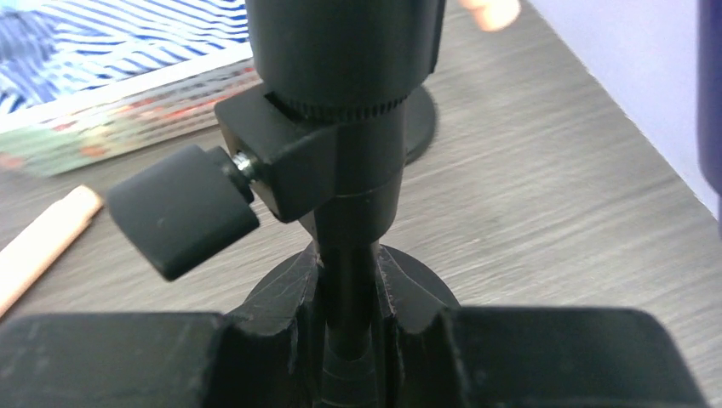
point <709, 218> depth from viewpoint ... 28.9 cm
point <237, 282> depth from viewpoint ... 30.0 cm
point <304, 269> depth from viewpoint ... 11.4 cm
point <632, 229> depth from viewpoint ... 29.0 cm
